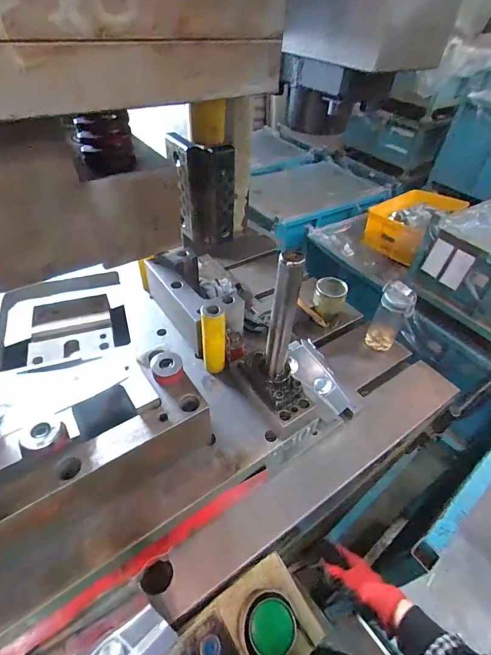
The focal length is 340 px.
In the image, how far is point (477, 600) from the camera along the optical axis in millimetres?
910

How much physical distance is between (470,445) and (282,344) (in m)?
0.97

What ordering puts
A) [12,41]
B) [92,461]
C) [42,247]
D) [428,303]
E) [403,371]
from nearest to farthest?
[12,41]
[42,247]
[92,461]
[403,371]
[428,303]

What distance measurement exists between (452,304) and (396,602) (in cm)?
156.4

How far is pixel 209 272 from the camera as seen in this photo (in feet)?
3.54

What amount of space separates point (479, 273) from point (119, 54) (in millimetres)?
1695

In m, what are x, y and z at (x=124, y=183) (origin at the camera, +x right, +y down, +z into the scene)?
(-0.093, -0.111, 0.267)

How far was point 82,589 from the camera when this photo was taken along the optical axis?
0.44m

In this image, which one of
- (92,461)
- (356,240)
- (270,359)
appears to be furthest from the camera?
(356,240)

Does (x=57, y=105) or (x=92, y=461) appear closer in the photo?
(x=57, y=105)

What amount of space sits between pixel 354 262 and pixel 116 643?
2.03 metres

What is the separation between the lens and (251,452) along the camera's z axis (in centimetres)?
52.9

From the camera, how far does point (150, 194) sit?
286 millimetres

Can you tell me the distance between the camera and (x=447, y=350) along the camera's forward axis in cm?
167.5

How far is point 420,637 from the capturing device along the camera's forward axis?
412 mm

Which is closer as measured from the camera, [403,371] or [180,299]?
[180,299]

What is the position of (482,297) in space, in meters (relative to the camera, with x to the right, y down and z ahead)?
(1.028, -0.129, 1.479)

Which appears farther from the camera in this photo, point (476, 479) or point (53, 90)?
point (476, 479)

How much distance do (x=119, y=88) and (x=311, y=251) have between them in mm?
2217

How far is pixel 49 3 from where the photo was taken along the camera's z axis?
0.13 meters

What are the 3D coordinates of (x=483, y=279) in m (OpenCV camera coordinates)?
(1.011, -0.201, 1.445)

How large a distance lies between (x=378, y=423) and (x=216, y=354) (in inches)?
20.00

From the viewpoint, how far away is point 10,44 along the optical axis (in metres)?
0.13
